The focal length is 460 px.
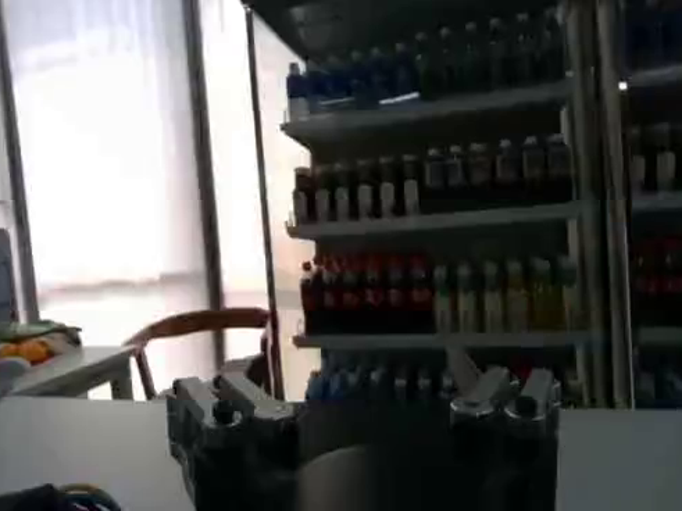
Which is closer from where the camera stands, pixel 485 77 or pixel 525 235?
pixel 485 77

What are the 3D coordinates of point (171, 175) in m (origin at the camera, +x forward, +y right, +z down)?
(2.333, -0.852, -0.401)

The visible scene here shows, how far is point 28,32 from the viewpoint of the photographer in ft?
8.207

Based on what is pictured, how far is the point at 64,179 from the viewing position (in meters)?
2.517

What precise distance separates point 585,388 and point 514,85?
903 mm

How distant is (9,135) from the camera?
2.564 metres

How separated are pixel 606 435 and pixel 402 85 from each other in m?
1.176

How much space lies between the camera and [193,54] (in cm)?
224.4

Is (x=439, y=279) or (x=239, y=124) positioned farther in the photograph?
(x=239, y=124)

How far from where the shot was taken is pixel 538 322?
1.317 metres

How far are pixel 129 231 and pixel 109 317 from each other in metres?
0.498

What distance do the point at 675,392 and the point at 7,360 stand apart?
169.6 centimetres

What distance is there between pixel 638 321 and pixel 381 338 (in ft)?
2.321

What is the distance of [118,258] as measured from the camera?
2468 mm

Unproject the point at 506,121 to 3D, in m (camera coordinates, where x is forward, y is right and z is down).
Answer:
(1.453, 0.524, -0.424)

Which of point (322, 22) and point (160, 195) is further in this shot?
point (160, 195)

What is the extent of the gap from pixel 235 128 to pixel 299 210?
0.909m

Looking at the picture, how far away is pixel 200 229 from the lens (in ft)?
7.562

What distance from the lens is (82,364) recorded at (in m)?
1.134

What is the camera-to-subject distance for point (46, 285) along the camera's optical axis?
2617 mm

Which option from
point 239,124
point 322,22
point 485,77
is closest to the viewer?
point 485,77

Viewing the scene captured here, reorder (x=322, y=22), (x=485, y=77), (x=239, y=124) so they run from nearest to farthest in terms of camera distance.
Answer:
(x=485, y=77) < (x=322, y=22) < (x=239, y=124)

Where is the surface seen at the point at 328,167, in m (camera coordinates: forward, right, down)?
(1.503, -0.040, -0.285)
